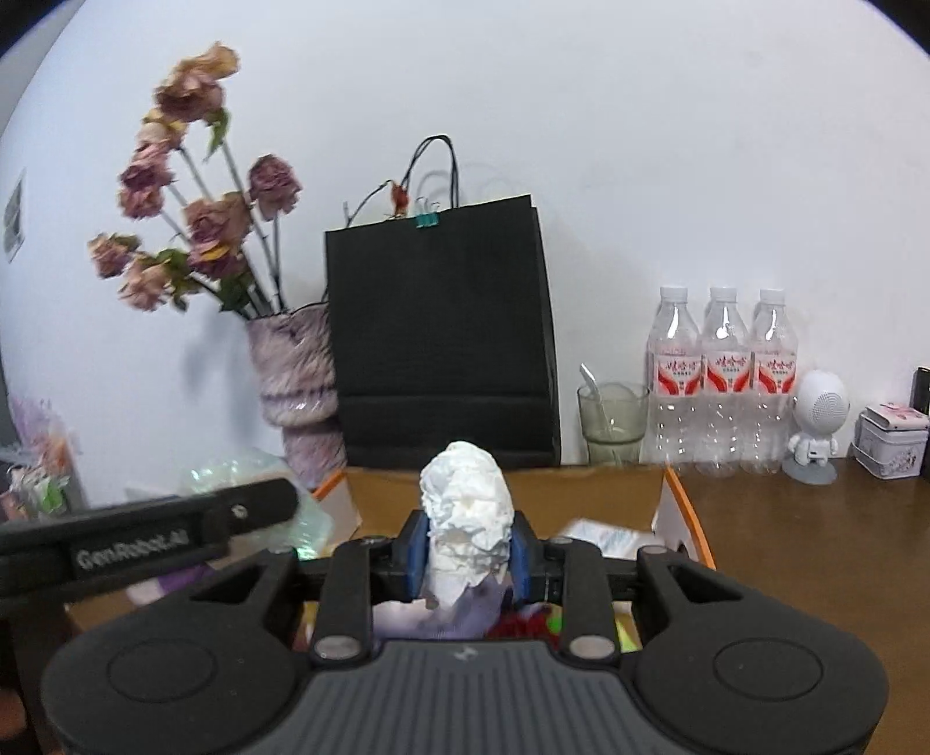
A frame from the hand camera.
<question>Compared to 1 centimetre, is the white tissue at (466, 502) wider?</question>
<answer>Yep.</answer>
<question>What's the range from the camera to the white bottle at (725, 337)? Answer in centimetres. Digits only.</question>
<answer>42</answer>
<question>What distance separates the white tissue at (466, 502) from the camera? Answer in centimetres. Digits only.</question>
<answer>12</answer>
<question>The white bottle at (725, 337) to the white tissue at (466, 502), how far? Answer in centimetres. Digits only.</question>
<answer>43</answer>
